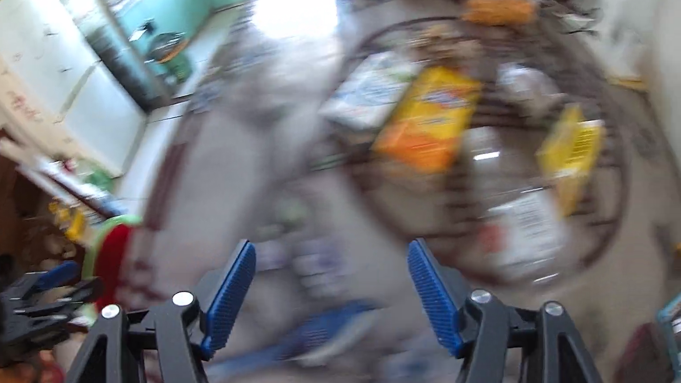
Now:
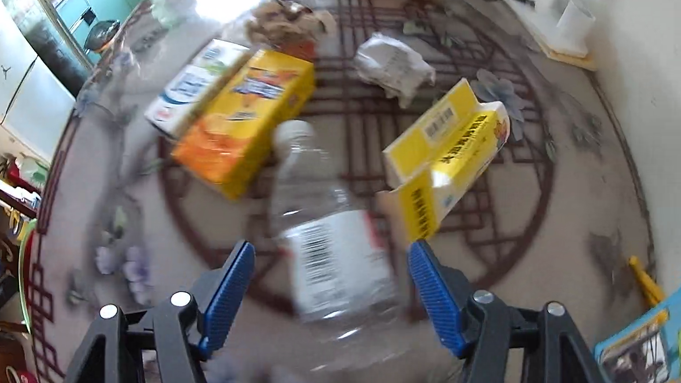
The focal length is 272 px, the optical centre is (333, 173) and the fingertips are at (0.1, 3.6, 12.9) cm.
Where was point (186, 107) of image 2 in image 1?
[382, 107]
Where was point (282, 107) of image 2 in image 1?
[467, 116]
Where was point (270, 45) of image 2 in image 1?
[437, 64]
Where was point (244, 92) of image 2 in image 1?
[435, 101]
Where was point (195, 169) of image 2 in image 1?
[405, 162]
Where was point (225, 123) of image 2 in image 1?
[426, 125]
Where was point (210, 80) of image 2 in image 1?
[397, 87]
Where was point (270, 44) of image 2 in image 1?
[436, 63]
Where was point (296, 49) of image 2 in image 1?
[455, 70]
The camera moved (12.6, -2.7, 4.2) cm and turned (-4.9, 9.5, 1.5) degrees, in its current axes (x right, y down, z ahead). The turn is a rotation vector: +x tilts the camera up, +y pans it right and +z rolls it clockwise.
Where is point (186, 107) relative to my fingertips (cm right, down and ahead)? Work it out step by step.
In image 1: (382, 107)
Lens distortion: too large to triangulate
Estimated depth: about 20.3 cm
Right of the camera: about -12.6 cm
Down from the camera: about -5.6 cm
From the fingertips = (right, down, depth) - fingertips = (-12.6, -5.6, 20.3) - (0.1, 3.6, 12.9) = (-12.7, -9.2, 7.4) cm
Is that point where the fingertips would close? no
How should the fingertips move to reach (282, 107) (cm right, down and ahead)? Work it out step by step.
In image 1: (467, 116)
Lens distortion: too large to triangulate
Estimated depth: about 20.8 cm
Right of the camera: about -4.0 cm
Down from the camera: about -5.2 cm
From the fingertips = (right, down, depth) - fingertips = (-4.0, -5.2, 20.8) - (0.1, 3.6, 12.9) = (-4.1, -8.8, 7.9) cm
Is that point where the fingertips would close? no
